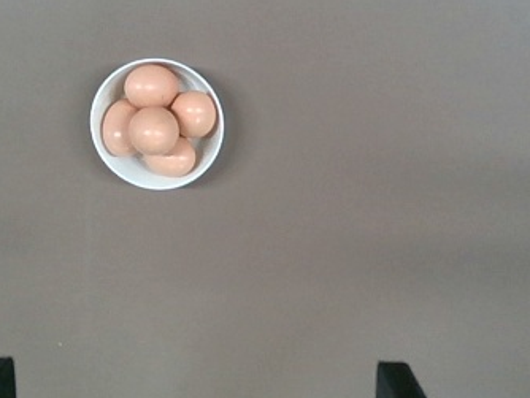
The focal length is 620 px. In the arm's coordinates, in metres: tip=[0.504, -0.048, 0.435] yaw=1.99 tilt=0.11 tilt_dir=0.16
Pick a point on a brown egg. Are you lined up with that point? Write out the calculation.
Brown egg: at (151, 84)
Going straight down, the gripper lands at: (238, 113)
Offset right in the image ~ -0.073 m
Offset up in the image ~ 0.035 m
Image right, in the arm's axes = (cos(yaw), sin(yaw)) = (cos(1.99), sin(1.99)) = (-0.407, 0.913)
Image up, in the arm's axes = (-sin(yaw), cos(yaw)) = (-0.913, -0.407)
Move = offset right * image right + offset up * image up = -0.073 * (-0.407, 0.913) + 0.035 * (-0.913, -0.407) = (-0.002, -0.081) m
Goal = tip + move = (0.504, -0.048) + (-0.002, -0.081) = (0.502, -0.129) m
Distance to move = sqrt((-0.002)**2 + (-0.081)**2) = 0.081 m
Lined up (within 0.02 m)? 0.081 >= 0.02, so no
